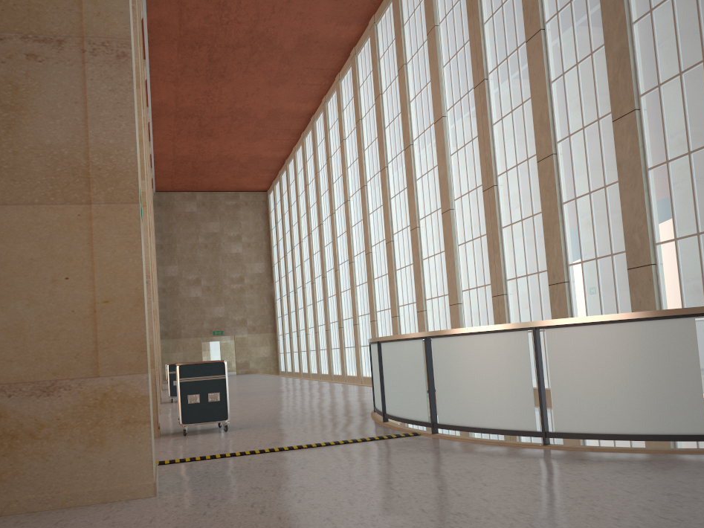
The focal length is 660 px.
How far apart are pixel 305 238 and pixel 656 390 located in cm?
4132

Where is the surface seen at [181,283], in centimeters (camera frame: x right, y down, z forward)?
(-1574, 183, 6065)

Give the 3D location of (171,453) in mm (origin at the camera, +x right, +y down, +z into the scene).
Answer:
(-3129, 3275, 11230)

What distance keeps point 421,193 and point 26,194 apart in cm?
2082

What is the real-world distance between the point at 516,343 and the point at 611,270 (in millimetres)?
7613

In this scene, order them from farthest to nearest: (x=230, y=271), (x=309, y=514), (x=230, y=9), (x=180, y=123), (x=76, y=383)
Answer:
(x=230, y=271) → (x=180, y=123) → (x=230, y=9) → (x=76, y=383) → (x=309, y=514)

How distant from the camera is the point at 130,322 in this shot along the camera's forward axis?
25.8 ft

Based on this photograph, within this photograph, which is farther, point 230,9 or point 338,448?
point 230,9

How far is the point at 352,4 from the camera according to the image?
31052 mm

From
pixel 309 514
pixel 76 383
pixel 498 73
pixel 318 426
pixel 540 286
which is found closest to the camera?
pixel 309 514

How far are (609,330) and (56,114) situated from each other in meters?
7.44

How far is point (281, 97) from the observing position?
4131 cm

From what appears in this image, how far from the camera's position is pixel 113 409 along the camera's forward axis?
767cm

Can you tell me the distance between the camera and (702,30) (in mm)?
13278

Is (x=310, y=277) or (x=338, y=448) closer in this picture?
(x=338, y=448)

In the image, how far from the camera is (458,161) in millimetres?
23920

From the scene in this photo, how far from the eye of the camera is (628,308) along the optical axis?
15.4 metres

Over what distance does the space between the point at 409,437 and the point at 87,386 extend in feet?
18.0

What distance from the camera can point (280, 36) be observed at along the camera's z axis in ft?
110

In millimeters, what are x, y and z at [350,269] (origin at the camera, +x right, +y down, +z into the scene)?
(-83, 326, 37310)

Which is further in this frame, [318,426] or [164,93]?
[164,93]

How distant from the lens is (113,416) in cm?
765

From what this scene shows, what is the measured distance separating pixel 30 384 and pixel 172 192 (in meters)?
56.0
